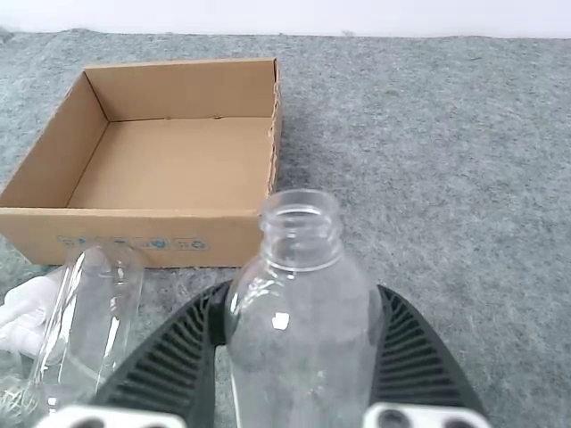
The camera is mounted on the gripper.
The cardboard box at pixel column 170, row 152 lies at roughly 14.2 in from the camera.
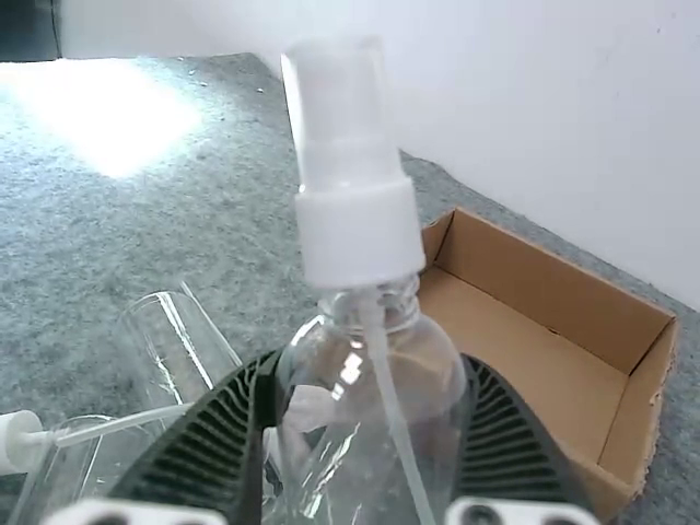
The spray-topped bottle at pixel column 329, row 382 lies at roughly 4.1 in from the camera.
